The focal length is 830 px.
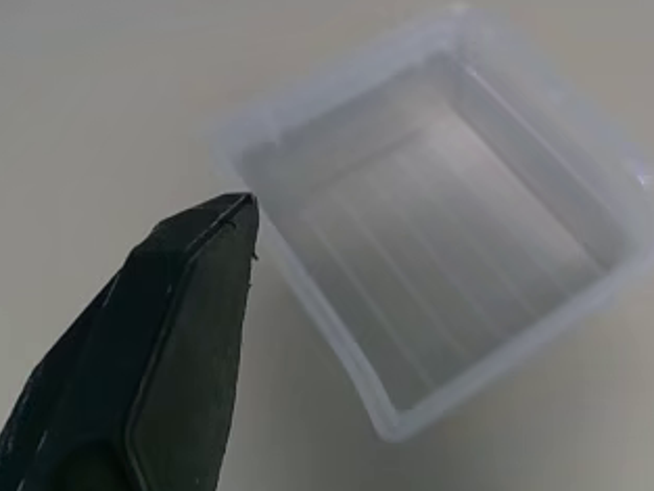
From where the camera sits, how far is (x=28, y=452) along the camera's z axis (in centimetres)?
8.1

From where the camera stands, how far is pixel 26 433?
0.082 meters

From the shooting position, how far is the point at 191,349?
3.89 inches

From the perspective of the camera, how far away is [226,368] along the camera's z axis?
0.362 feet

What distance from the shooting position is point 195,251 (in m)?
0.105

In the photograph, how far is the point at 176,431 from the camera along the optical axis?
0.093m

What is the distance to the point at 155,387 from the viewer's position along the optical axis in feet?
0.288

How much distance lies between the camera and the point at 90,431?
81 millimetres
